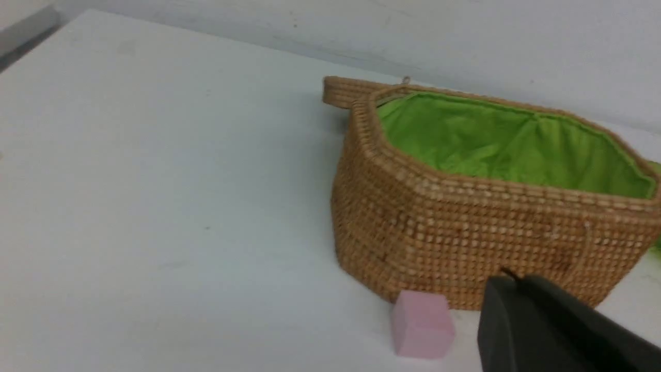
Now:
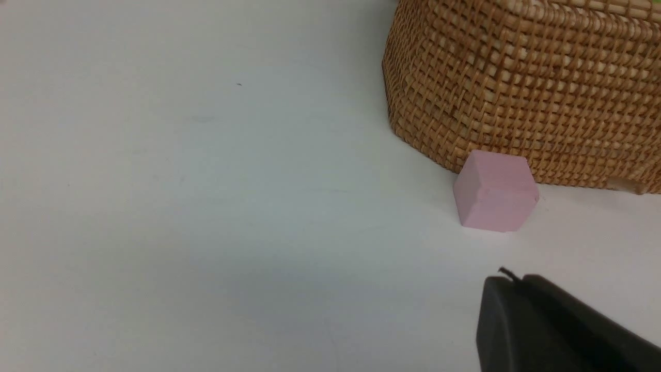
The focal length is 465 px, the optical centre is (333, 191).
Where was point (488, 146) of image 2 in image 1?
[415, 284]
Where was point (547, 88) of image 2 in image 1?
[454, 244]
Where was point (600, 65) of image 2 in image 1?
[493, 228]
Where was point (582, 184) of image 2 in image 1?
hidden
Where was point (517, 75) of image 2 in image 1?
[429, 236]
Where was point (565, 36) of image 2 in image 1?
[462, 210]
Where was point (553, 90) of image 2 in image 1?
[459, 245]
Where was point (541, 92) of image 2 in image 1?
[450, 247]
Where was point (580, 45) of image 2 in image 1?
[474, 215]
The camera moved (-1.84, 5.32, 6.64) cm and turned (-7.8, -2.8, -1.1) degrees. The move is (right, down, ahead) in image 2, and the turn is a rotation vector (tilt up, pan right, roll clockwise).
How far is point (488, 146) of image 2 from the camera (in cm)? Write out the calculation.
Same point in image 1: (415, 284)
Lens distortion: small
With the camera's turn undone = (415, 284) rotated by (7.8, 2.8, 1.1) degrees = (436, 222)
Shift in y = 222 - 146 = 76 px
Pixels from centre = 222 - 191 = 31 px
Depth = (focal length * move down - pixels from centre * move ahead) / shift = (465 * 5.32 - 31 * 6.64) / 76 = (2473.8 - 205.84) / 76 = 2267.96 / 76 = 29.8 cm
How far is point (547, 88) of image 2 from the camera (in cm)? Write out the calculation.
Same point in image 1: (454, 244)
Lens distortion: small
With the camera's turn undone = (454, 244) rotated by (7.8, 2.8, 1.1) degrees = (477, 183)
Shift in y = 183 - 88 = 95 px
Pixels from centre = 183 - 191 = -8 px
Depth = (focal length * move down - pixels from centre * move ahead) / shift = (465 * 5.32 - (-8) * 6.64) / 95 = (2473.8 - (-53.12)) / 95 = 2526.92 / 95 = 26.6 cm
